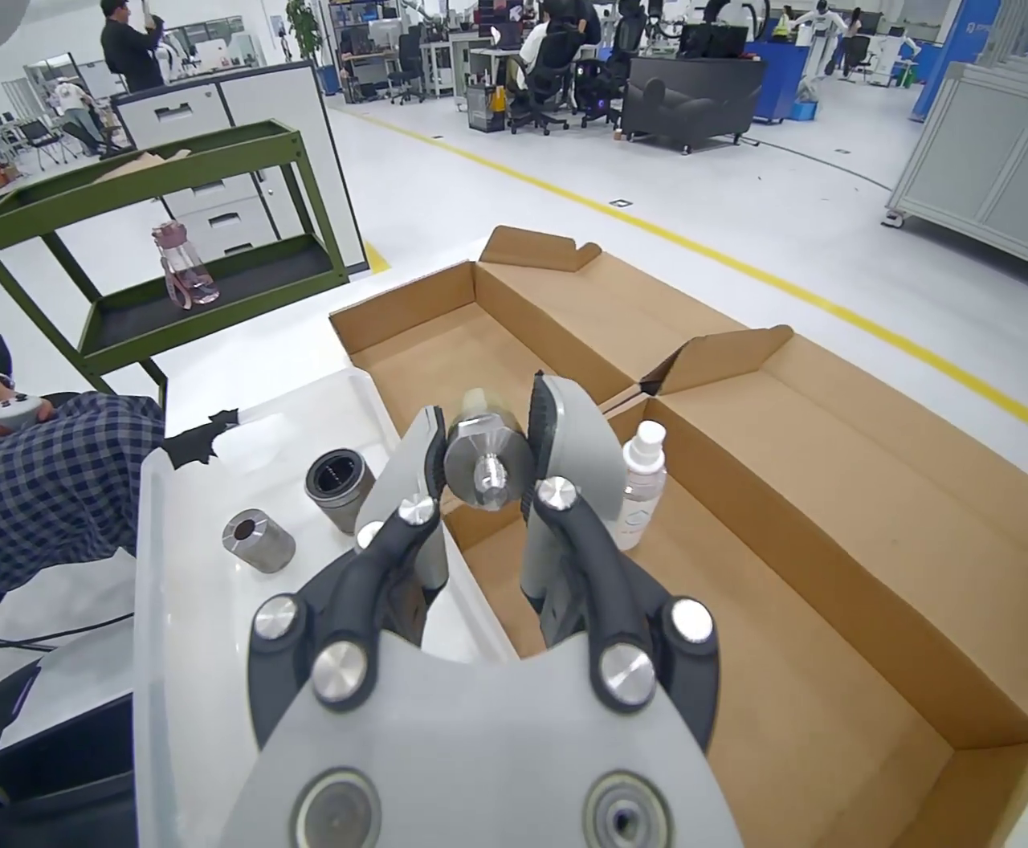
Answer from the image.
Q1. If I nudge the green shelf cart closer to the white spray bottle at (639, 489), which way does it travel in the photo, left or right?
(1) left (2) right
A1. 2

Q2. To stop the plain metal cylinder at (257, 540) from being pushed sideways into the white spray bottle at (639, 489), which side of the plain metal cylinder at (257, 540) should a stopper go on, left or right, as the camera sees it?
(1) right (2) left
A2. 1

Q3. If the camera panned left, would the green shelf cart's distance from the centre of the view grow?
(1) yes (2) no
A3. 2

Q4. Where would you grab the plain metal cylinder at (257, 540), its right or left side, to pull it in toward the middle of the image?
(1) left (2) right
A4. 2

